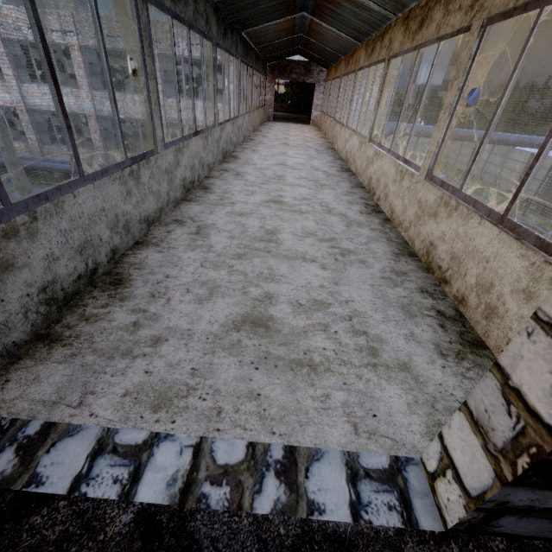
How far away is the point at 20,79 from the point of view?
671 inches

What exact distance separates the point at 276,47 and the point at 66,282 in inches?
544

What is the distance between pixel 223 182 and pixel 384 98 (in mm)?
16001

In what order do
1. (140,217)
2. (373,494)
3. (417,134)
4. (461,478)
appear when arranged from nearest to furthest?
(461,478) < (373,494) < (140,217) < (417,134)

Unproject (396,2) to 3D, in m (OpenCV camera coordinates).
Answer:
(2.01, -4.55, 4.59)

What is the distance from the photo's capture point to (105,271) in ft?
8.74

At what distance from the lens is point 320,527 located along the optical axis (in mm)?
1211

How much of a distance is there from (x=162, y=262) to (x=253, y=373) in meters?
1.67

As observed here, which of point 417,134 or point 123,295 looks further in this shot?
point 417,134

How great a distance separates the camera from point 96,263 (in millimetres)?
2545

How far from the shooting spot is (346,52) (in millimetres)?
9636

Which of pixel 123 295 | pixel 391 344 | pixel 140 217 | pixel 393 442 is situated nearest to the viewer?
pixel 393 442

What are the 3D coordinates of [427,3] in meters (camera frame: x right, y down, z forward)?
(2.16, -3.90, 3.95)

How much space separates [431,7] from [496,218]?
356 centimetres

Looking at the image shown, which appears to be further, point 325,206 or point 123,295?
point 325,206

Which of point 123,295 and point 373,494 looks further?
point 123,295

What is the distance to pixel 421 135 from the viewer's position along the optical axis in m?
15.6

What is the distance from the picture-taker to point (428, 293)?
282cm

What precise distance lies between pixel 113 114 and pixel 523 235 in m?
3.65

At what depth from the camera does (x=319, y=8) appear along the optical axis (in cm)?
666

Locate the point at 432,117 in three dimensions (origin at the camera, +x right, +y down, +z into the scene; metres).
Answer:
(23.24, -23.68, 41.12)

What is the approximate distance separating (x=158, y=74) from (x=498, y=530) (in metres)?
21.4

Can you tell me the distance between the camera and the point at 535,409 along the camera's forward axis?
883 millimetres
